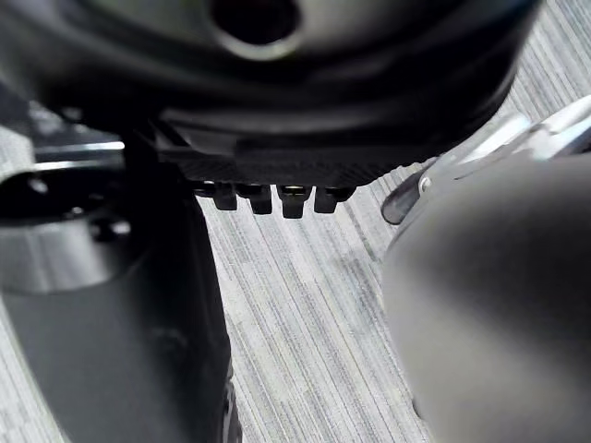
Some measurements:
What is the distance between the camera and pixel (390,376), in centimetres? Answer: Around 62 cm.
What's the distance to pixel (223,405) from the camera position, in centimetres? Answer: It's roughly 8 cm from the lens.
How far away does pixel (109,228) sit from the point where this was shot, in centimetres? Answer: I'd estimate 5 cm.
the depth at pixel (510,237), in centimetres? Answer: The depth is 16 cm.
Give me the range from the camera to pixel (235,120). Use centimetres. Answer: It's 5 cm away.
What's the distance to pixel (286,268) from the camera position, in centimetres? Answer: Around 67 cm.
